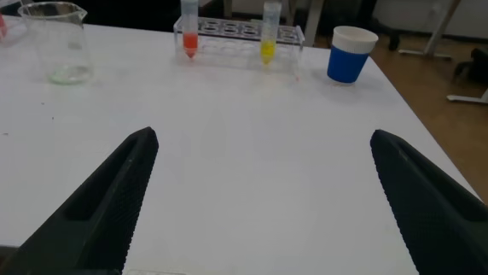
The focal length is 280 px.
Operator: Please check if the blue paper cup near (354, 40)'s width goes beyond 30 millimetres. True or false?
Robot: true
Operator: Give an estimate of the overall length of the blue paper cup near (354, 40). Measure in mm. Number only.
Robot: 104
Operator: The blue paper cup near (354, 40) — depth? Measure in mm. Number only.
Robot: 465
